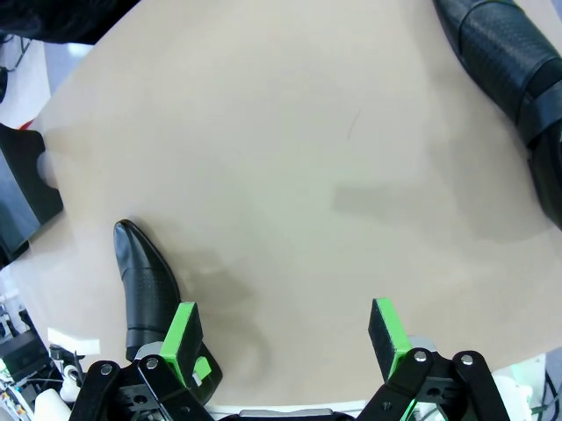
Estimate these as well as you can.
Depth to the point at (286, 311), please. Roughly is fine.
roughly 36 cm
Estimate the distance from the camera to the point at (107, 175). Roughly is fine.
roughly 41 cm
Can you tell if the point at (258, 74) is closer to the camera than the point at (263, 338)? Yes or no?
yes
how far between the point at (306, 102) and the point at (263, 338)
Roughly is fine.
roughly 28 cm
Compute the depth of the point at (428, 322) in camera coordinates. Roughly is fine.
roughly 30 cm
